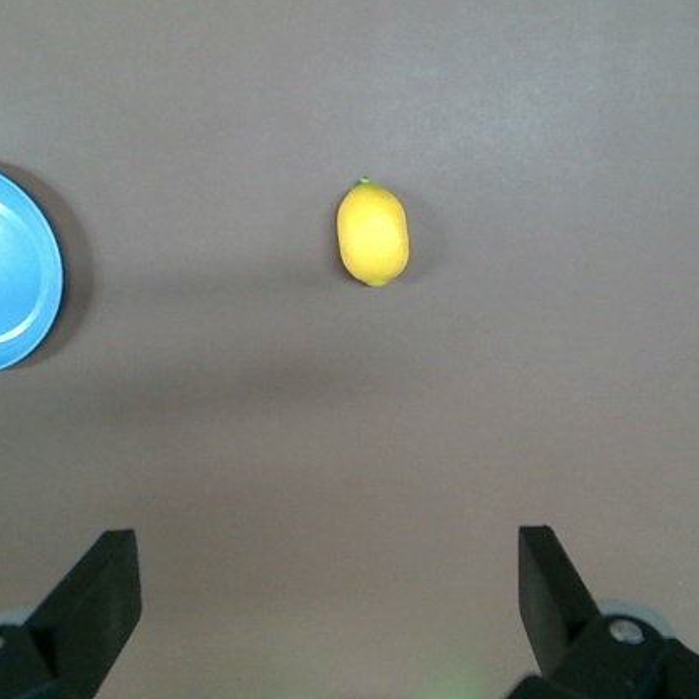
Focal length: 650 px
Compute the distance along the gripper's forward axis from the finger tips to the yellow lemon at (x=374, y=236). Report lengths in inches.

14.9

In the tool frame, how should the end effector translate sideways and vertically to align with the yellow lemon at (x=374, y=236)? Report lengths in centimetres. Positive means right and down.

[1.6, -7.0]

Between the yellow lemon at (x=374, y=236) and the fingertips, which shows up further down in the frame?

the fingertips

